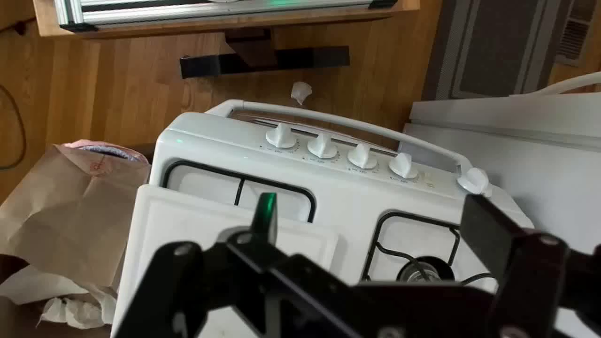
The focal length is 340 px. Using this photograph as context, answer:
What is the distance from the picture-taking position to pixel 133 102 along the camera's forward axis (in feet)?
3.907

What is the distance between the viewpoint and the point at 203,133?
19.21 inches

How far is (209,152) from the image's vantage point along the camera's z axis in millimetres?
468

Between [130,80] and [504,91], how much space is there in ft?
4.342

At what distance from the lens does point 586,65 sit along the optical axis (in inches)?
49.78

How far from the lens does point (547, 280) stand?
0.290ft

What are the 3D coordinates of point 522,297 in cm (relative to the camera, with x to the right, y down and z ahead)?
(5.2, 3.0, 8.2)

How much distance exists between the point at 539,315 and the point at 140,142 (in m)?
1.306

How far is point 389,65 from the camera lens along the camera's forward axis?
48.98 inches

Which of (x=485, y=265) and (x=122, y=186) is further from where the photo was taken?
(x=122, y=186)

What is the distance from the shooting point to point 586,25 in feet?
4.049

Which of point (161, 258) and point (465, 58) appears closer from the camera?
point (161, 258)

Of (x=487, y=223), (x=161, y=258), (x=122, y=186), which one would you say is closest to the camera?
(x=161, y=258)

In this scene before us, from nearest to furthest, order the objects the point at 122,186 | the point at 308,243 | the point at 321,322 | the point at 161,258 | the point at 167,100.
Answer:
the point at 321,322 < the point at 161,258 < the point at 308,243 < the point at 122,186 < the point at 167,100

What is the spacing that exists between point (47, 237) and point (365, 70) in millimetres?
1042

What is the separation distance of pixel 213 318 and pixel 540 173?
0.573m

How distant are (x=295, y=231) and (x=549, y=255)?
37.3 cm

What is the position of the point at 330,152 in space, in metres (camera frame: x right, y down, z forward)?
(0.042, -0.027, 0.516)

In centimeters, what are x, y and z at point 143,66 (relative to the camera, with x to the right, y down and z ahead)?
(-54.1, -35.3, 117.0)

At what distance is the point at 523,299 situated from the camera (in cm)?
8.1

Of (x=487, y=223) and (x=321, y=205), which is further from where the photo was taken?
(x=321, y=205)

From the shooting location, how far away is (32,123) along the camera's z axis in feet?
3.889

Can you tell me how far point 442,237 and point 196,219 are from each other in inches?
13.79
